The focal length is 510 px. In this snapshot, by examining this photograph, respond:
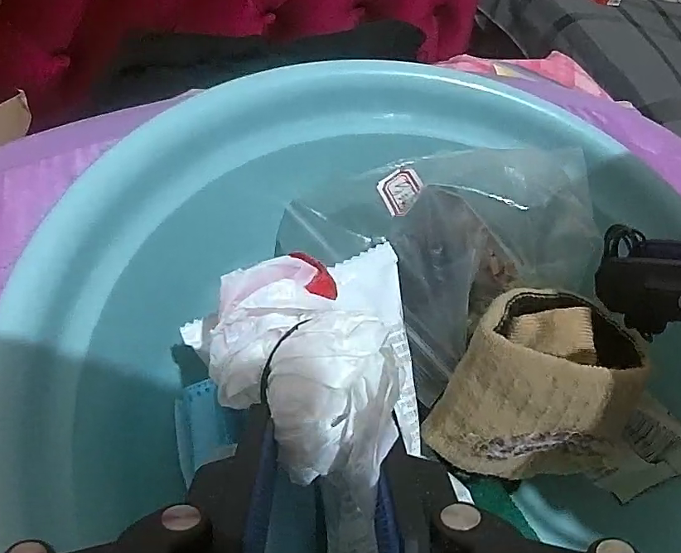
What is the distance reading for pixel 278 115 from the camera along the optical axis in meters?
0.185

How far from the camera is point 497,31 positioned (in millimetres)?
1104

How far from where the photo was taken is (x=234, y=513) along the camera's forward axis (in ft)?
0.271

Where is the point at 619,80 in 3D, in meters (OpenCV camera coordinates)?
(0.567, -0.398, 0.867)

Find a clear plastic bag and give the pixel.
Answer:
(485, 223)

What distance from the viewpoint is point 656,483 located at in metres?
0.169

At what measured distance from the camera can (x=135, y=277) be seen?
15.4 cm

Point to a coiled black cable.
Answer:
(624, 239)

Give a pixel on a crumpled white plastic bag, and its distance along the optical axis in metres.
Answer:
[320, 355], 0.112 metres

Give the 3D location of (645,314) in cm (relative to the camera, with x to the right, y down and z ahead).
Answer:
(10.2, 1.2, 14.7)

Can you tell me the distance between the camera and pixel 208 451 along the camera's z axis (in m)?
0.137

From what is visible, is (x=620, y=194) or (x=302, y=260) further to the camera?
(x=620, y=194)

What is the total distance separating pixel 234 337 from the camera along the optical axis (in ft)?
0.401

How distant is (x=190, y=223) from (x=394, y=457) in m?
0.113

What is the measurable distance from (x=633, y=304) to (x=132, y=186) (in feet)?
0.548

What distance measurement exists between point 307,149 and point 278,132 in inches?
0.58

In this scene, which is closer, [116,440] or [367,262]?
[116,440]

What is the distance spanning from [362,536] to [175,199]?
0.406ft

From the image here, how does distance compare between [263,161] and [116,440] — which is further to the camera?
[263,161]

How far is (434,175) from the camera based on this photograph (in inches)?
6.44

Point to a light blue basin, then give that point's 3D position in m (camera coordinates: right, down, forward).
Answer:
(63,247), at (-0.077, -0.008, 0.127)
